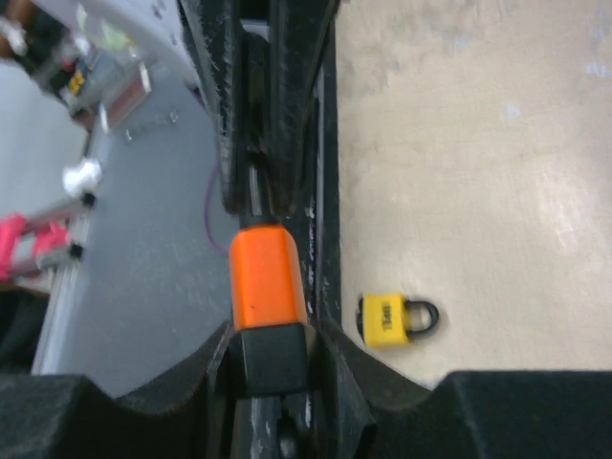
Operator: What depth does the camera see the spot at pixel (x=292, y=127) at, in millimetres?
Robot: About 122 millimetres
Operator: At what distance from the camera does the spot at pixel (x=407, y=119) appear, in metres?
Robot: About 0.455 metres
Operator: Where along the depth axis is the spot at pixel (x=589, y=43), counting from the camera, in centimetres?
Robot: About 37.3 centimetres
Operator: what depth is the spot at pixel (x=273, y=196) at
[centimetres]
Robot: About 12.7 centimetres
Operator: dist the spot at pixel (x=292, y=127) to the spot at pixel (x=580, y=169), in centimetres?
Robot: About 31.4 centimetres
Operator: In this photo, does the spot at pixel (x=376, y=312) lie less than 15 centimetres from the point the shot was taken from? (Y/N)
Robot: N
